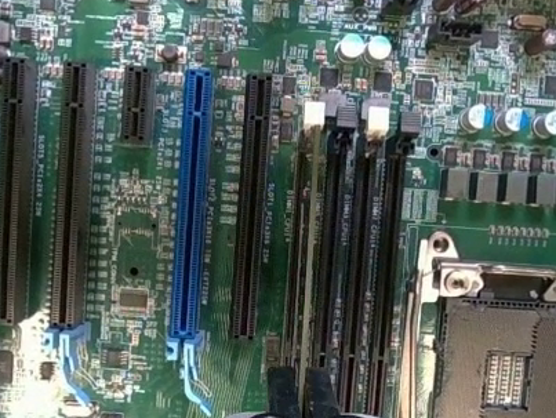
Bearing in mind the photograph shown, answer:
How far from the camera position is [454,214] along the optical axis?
193 millimetres

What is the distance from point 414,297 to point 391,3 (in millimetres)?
98

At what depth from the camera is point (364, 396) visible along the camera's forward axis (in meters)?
0.189

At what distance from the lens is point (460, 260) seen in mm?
193

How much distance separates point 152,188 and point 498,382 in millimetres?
141

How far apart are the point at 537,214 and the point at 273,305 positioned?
0.098 meters

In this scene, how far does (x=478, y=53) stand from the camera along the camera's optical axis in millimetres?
193

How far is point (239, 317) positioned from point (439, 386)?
76 millimetres

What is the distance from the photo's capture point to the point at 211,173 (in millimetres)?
188

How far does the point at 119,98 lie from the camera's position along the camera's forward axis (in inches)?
7.32

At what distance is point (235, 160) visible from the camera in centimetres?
18.9

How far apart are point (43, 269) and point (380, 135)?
12.3 cm

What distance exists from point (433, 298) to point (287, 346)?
0.054m

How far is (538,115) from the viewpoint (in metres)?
0.194

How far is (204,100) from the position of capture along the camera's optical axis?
0.591 ft

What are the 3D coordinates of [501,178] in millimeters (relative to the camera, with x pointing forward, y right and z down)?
(190, 76, -10)

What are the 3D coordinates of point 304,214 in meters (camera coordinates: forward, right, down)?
(0.188, 0.009, 0.002)

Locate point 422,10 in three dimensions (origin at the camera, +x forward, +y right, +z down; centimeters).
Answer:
(19.2, 5.0, -6.9)
